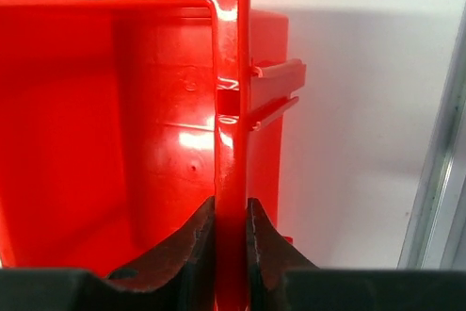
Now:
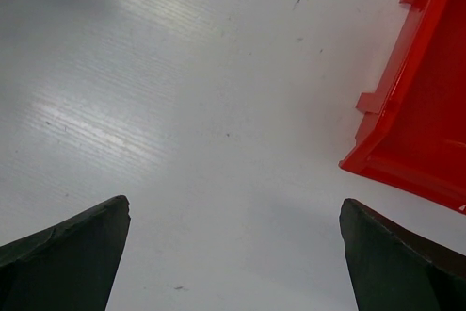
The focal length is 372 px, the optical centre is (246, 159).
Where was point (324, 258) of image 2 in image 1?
out of view
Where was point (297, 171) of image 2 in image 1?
hidden
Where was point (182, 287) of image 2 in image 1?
out of view
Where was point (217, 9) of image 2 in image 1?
out of view
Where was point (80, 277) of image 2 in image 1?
on the gripper
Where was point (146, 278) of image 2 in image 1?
out of view
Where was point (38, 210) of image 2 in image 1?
out of view
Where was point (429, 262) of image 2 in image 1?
on the gripper
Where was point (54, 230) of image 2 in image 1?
on the gripper
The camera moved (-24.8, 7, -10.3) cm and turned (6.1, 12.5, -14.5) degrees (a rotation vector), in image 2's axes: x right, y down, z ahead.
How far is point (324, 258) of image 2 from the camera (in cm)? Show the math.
Same point in image 1: out of view, so can't triangulate
Estimated depth ≈ 34.2 cm
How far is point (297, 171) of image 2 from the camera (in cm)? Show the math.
Same point in image 1: hidden, so can't triangulate
Estimated depth ≈ 32.8 cm
